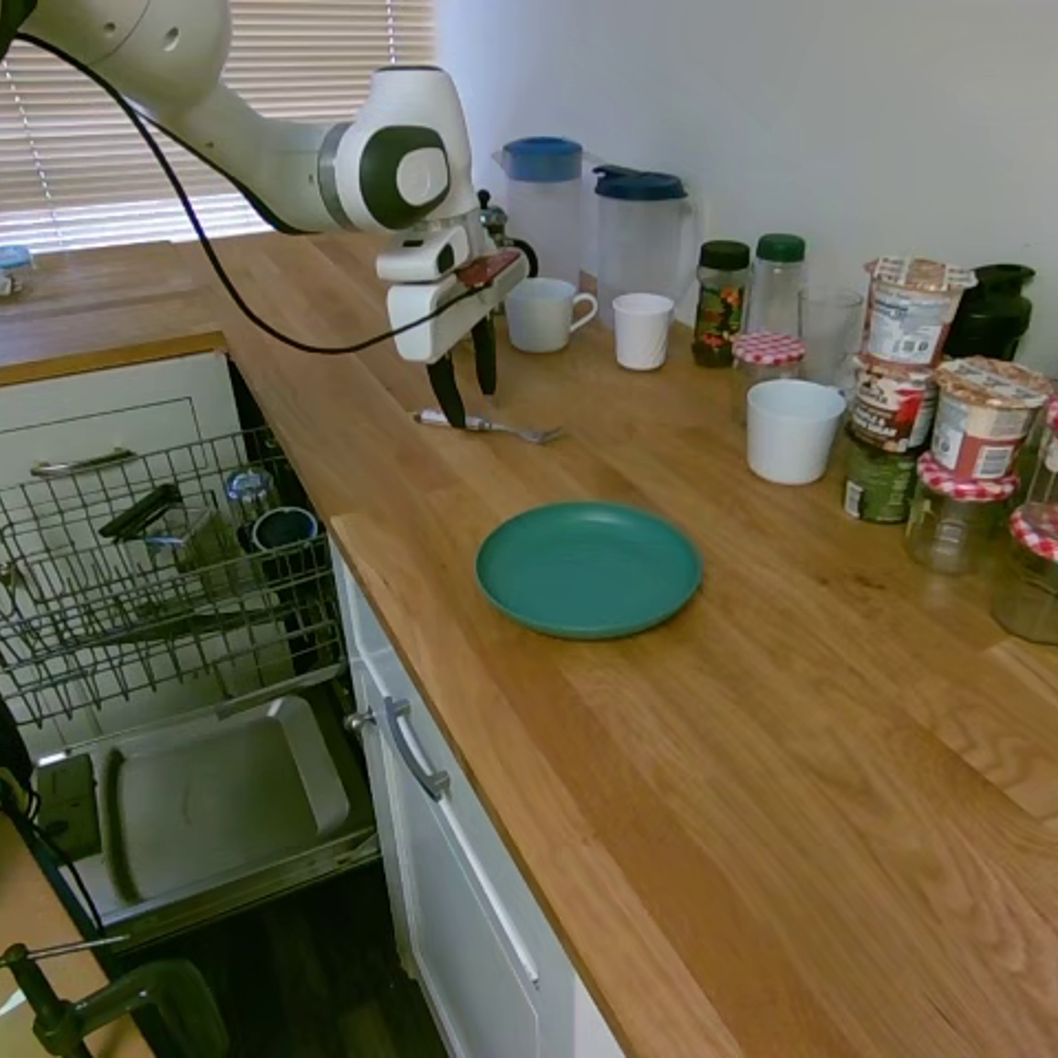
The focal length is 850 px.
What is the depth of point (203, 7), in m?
0.537
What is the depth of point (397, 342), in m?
0.836
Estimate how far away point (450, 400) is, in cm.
91.2
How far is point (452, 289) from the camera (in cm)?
86.7
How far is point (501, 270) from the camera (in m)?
0.957
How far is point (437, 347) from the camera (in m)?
0.846
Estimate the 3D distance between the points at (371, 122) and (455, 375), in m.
0.261
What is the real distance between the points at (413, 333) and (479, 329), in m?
0.148
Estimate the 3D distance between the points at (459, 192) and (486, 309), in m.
0.144
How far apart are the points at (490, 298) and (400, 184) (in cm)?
22.6
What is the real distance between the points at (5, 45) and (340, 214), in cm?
33.3
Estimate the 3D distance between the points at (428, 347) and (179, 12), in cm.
35.3
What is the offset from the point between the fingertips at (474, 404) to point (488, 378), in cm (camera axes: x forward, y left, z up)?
2.1, -1.3, 3.4
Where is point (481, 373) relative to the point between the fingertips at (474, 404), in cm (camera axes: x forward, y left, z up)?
2.1, -0.6, 3.9
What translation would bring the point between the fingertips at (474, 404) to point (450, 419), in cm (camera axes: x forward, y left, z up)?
-3.7, 2.3, -2.2
